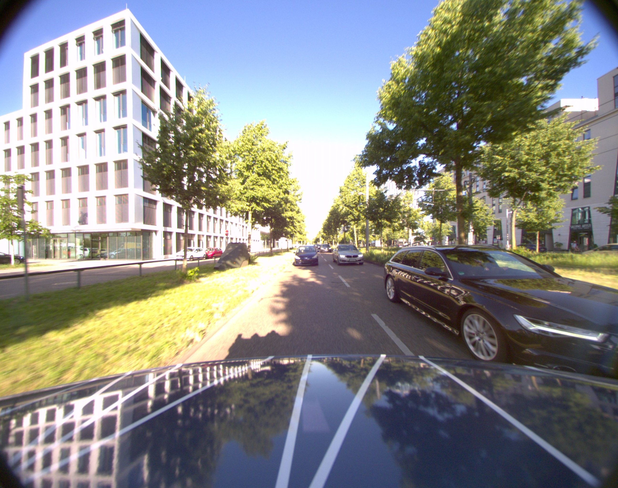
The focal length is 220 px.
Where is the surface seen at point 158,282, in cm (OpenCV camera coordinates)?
(-623, 147, 893)

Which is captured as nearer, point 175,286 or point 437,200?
point 175,286

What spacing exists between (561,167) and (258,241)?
65.3 metres

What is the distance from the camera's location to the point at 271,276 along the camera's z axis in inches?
430

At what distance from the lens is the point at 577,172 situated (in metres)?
15.3

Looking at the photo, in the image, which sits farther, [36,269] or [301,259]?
[36,269]

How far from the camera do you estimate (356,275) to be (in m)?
10.9

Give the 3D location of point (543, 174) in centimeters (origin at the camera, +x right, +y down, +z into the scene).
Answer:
(1810, -558, 1685)

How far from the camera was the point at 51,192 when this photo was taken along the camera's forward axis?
24.5m

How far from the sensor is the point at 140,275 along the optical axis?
39.3 feet

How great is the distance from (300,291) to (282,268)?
6642 mm

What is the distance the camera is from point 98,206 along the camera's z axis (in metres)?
22.5

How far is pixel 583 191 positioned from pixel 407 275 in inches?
1979

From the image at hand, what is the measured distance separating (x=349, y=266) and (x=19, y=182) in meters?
26.6

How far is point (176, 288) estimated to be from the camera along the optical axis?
7.81m

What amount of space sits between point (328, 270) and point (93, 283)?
11.3 m

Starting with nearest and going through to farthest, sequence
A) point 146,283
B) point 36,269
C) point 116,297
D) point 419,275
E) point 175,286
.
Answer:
point 419,275 < point 116,297 < point 175,286 < point 146,283 < point 36,269

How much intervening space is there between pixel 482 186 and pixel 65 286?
2781 inches

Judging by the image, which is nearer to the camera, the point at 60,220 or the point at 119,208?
the point at 119,208

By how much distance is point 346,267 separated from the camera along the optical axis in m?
14.4

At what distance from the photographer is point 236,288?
775 centimetres

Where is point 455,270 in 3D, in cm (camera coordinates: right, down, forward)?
(328, 55, 492)

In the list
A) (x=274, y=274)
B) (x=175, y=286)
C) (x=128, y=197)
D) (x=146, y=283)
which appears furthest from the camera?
(x=128, y=197)
